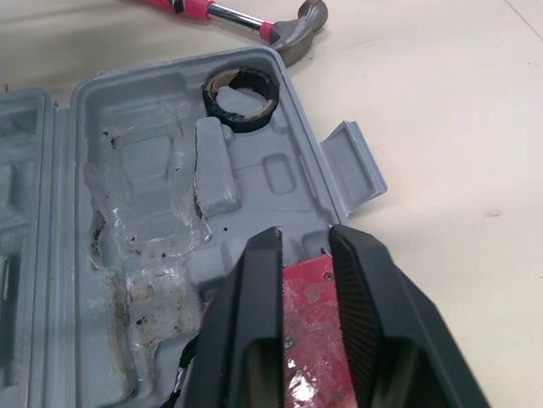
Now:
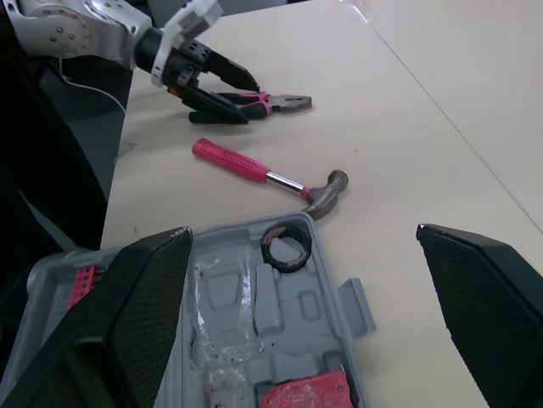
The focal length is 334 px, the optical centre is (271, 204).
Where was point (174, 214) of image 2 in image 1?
[70, 66]
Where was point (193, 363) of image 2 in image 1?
[99, 262]
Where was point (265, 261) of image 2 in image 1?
[209, 114]
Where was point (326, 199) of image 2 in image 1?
[298, 35]
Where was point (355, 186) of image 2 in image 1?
[336, 28]
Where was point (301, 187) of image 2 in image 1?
[260, 22]
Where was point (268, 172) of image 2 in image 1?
[211, 4]
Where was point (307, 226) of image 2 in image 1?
[272, 66]
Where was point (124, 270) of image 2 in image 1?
on the gripper
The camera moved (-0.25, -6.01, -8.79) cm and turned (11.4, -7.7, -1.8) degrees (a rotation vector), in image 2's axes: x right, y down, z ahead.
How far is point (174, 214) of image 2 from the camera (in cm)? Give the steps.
Same point in image 1: (70, 66)
Lens distortion: small
Without the rotation = (70, 66) rotated by (-11.4, 7.7, 1.8) degrees = (139, 140)
Shift in y = 140 - 214 = -74 px
Pixels from centre = 140 - 204 = -64 px
Depth = (focal length * move down - pixels from centre * move ahead) / shift = (334 * (-6.01) - (-64) * (-8.79)) / (-74) = (-2007.34 - 562.56) / (-74) = -2569.9 / (-74) = 34.7 cm
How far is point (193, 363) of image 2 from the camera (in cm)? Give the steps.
Same point in image 1: (99, 262)
Lens distortion: small
Without the rotation = (99, 262) rotated by (-11.4, 7.7, 1.8) degrees = (142, 323)
Shift in x = 142 - 193 = -51 px
Pixels from centre = 142 - 271 = -129 px
Depth = (focal length * move right - pixels from centre * move ahead) / shift = (334 * (-0.25) - (-129) * (-8.79)) / (-51) = (-83.5 - 1133.91) / (-51) = -1217.41 / (-51) = 23.9 cm
